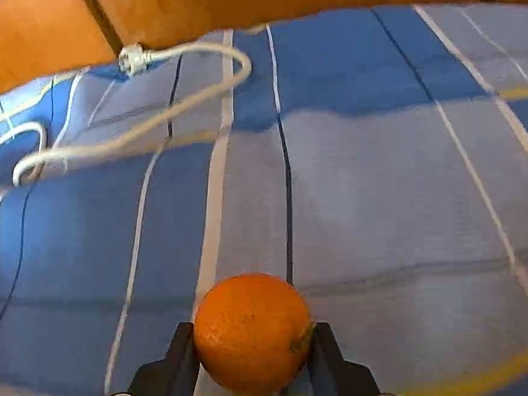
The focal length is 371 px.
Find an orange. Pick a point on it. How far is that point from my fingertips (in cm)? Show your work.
Where the fingertips would meet: at (255, 334), depth ≈ 12.9 cm
Orange: at (252, 331), depth ≈ 10.3 cm
Forward = object depth - fingertip depth = 10.3 - 12.9 = -2.6 cm
Right of the fingertips ≈ -0.1 cm
Down from the fingertips ≈ -0.8 cm
Distance = √(forward² + right² + down²) = √((-2.6)² + (-0.1)² + (-0.8)²) = 2.7 cm
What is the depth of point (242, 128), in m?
0.214
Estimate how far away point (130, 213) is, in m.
0.196
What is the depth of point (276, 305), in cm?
10.7
